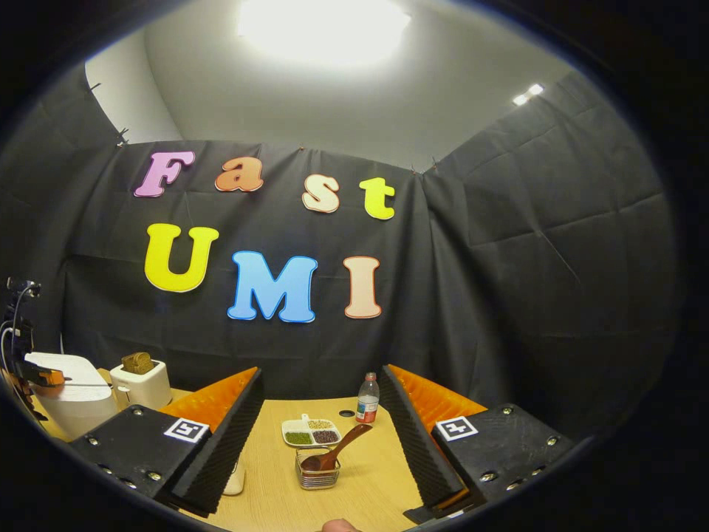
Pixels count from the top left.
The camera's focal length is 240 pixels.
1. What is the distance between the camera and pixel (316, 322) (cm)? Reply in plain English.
The camera sees pixel (316, 322) at a depth of 91.8 cm.
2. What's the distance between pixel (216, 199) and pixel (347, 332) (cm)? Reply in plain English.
distance from pixel (216, 199) to pixel (347, 332) is roughly 87.3 cm
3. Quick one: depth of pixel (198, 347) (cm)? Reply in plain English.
The z-distance from the camera to pixel (198, 347) is 71.1 cm.
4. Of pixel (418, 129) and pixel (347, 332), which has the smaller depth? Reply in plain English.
For pixel (418, 129) versus pixel (347, 332), closer to the camera is pixel (347, 332).
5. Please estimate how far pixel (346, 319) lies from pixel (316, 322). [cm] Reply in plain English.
The direct distance between pixel (346, 319) and pixel (316, 322) works out to 12.6 cm.
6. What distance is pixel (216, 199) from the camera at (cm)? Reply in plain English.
The camera sees pixel (216, 199) at a depth of 88.2 cm.
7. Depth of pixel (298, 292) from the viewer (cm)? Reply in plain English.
From where the picture was taken, pixel (298, 292) is about 92.2 cm away.
